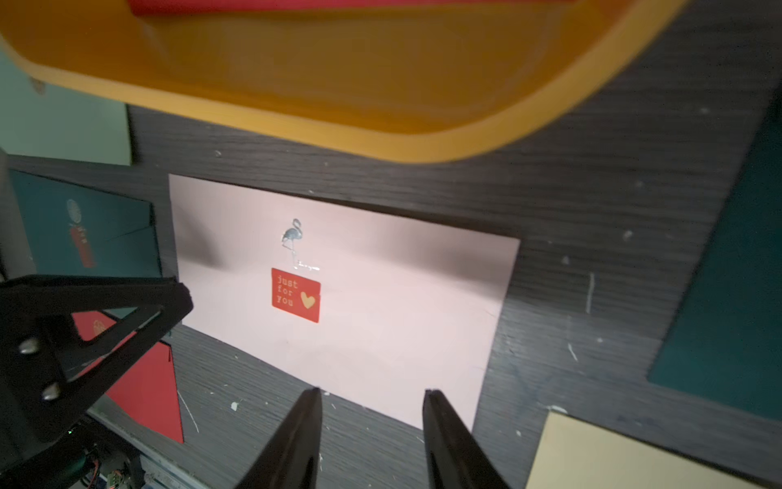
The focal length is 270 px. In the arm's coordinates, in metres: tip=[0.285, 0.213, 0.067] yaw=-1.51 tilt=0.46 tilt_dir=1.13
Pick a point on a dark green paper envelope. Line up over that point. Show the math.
Dark green paper envelope: at (704, 357)
Going straight down, the gripper lands at: (424, 323)
Gap right in the image: about 0.107 m
Gap up in the image: about 0.011 m, ignoring height (the point only appears below the landing spot because of the viewpoint)
Image right, in the arm's axes = (cos(yaw), sin(yaw)) = (cos(-1.51), sin(-1.51)) = (0.061, -0.998)
Image up, in the arm's axes = (-sin(yaw), cos(yaw)) = (0.998, 0.061)
Move = gap right * image right + gap up * image up = 0.107 * (0.061, -0.998) + 0.011 * (0.998, 0.061) = (0.018, -0.106) m
Goal = tip + move = (0.285, 0.213) + (0.018, -0.106) = (0.303, 0.107) m
Length of the move = sqrt(0.018^2 + (-0.106)^2) = 0.108 m
Lined up to begin with (within 0.02 m)? 0.108 >= 0.02, so no
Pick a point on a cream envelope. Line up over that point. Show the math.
Cream envelope: at (411, 279)
Going straight down, the gripper lands at: (424, 323)
Gap right in the image: about -0.008 m
Gap up in the image: about 0.023 m
Image right, in the arm's axes = (cos(yaw), sin(yaw)) = (cos(-1.51), sin(-1.51)) = (0.061, -0.998)
Image up, in the arm's axes = (-sin(yaw), cos(yaw)) = (0.998, 0.061)
Move = gap right * image right + gap up * image up = -0.008 * (0.061, -0.998) + 0.023 * (0.998, 0.061) = (0.022, 0.009) m
Goal = tip + move = (0.285, 0.213) + (0.022, 0.009) = (0.307, 0.222) m
Length of the move = sqrt(0.022^2 + 0.009^2) = 0.024 m
Lined up to begin with (within 0.02 m)? 0.024 >= 0.02, so no
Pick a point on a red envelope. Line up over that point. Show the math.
Red envelope: at (142, 393)
Going straight down, the gripper lands at: (424, 323)
Gap right in the image: about -0.295 m
Gap up in the image: about -0.141 m
Image right, in the arm's axes = (cos(yaw), sin(yaw)) = (cos(-1.51), sin(-1.51)) = (0.061, -0.998)
Image up, in the arm's axes = (-sin(yaw), cos(yaw)) = (0.998, 0.061)
Move = gap right * image right + gap up * image up = -0.295 * (0.061, -0.998) + (-0.141) * (0.998, 0.061) = (-0.159, 0.286) m
Goal = tip + move = (0.285, 0.213) + (-0.159, 0.286) = (0.126, 0.499) m
Length of the move = sqrt((-0.159)^2 + 0.286^2) = 0.327 m
Lined up to begin with (within 0.02 m)? 0.327 >= 0.02, so no
